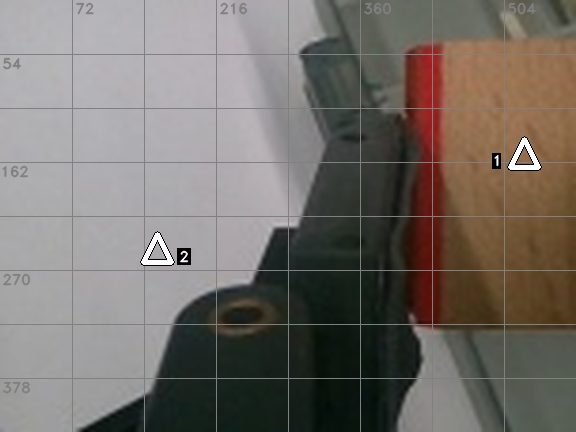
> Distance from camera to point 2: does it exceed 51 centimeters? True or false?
false
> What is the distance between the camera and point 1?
It's roughly 8 centimeters from the lens.
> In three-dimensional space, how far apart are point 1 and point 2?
The distance is about 14 centimeters.
